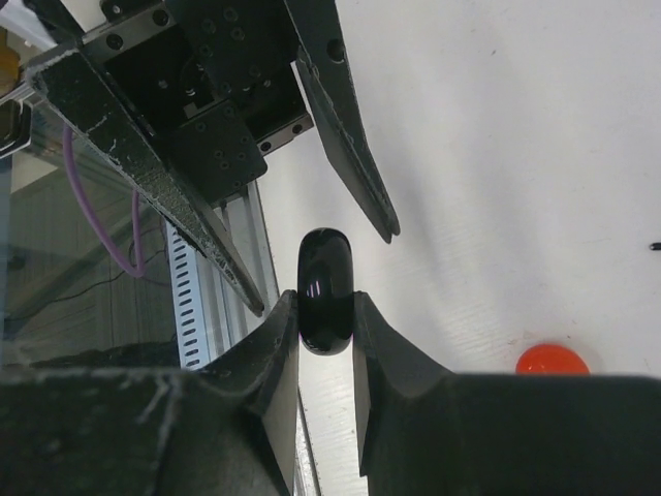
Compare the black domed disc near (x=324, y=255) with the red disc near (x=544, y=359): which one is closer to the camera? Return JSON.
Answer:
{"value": "black domed disc"}
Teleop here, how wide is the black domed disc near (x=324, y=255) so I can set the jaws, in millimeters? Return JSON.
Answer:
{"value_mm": 19}
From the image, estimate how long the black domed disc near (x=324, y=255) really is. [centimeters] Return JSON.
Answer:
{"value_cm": 4.5}
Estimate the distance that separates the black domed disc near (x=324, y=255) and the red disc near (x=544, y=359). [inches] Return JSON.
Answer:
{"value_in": 9.0}
